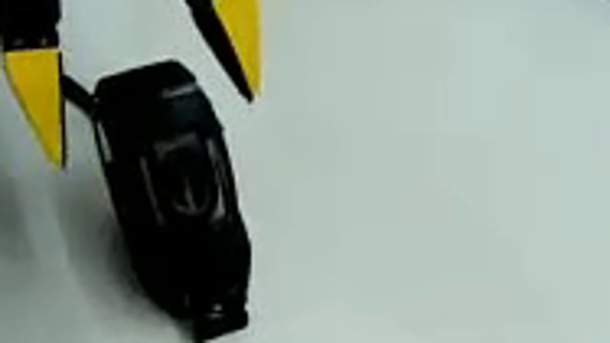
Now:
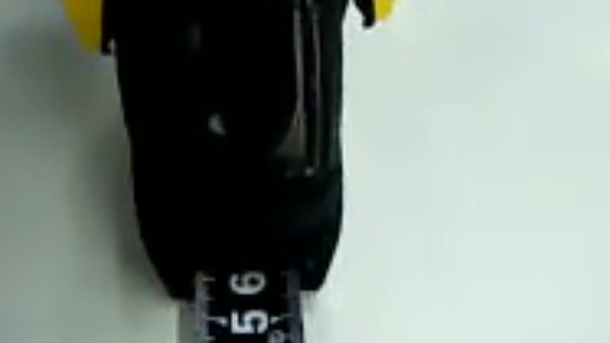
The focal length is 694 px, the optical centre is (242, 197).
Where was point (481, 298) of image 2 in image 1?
[337, 275]
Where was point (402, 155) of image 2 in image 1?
[270, 215]
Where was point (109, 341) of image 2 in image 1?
out of view
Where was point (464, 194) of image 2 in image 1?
[312, 226]
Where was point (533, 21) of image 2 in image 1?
[328, 117]
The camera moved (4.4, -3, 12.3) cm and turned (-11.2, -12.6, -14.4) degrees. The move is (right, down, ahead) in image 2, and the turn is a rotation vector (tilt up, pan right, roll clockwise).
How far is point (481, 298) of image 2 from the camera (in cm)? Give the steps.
In image 1: (337, 275)
Lens distortion: too large to triangulate
Depth by eye ≈ 15.8 cm
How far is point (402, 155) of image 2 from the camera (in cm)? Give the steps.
In image 1: (270, 215)
Lens distortion: small
Corrected for the turn = (270, 215) rotated by (11.2, 12.6, 14.4) degrees = (439, 104)
Shift in y = 104 - 155 = -51 px
Pixels from centre = 104 - 197 = -93 px
Depth = (focal length * move down - pixels from centre * move ahead) / shift = (694 * (-3) - (-93) * 12.3) / (-51) = (-2082 - (-1143.9)) / (-51) = -938.1 / (-51) = 18.4 cm
